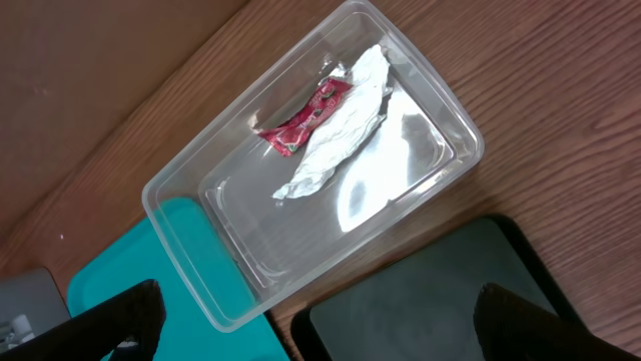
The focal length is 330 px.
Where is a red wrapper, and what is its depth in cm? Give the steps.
Pixel: (287, 136)
Edge pixels: (273, 146), (349, 85)
Apparent size = √((349 − 273)² + (146 − 85)²) = 97 px
Actual size ≈ 11.7 cm
Distance = focal length × actual size / apparent size = 330 × 11.7 / 97 = 39.8 cm
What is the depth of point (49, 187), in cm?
54.8
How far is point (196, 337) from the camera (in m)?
0.464
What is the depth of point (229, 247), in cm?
44.3
